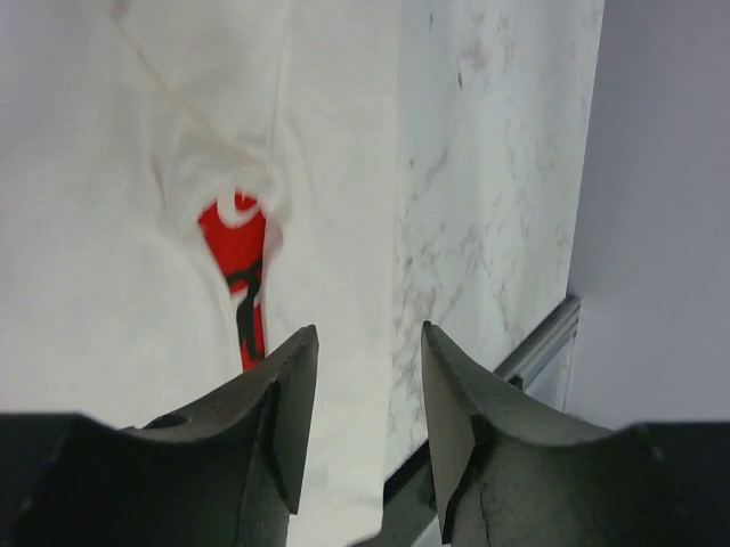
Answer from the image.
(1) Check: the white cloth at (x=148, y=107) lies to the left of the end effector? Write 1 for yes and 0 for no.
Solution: 1
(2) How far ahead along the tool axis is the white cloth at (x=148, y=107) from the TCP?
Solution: Approximately 10.1 centimetres
